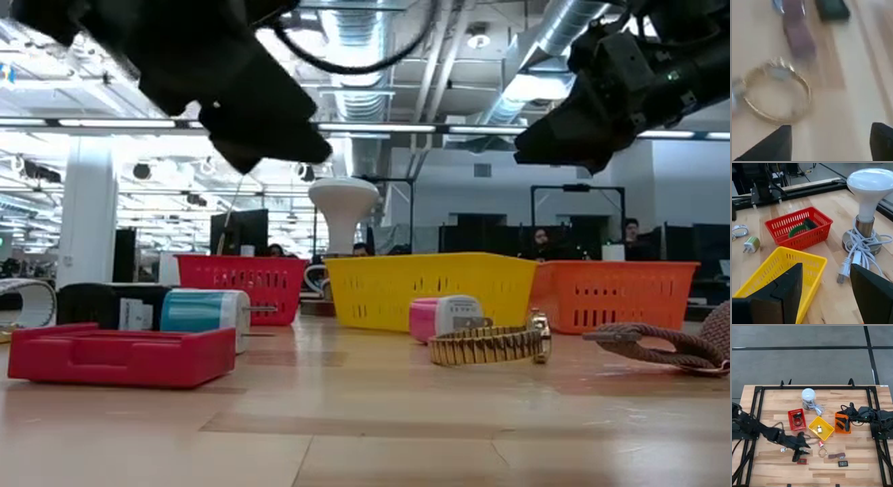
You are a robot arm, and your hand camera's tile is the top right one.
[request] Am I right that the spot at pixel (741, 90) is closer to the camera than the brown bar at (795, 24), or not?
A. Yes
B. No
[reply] A.
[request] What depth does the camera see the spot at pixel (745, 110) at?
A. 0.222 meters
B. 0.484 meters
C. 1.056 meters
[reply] A.
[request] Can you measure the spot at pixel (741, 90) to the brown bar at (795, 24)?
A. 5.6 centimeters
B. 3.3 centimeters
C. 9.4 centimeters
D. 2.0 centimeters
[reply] C.
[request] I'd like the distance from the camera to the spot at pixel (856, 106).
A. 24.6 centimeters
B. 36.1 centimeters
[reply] A.
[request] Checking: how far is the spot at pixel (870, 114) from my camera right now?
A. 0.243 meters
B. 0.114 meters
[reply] A.
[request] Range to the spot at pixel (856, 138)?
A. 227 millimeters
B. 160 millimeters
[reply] A.
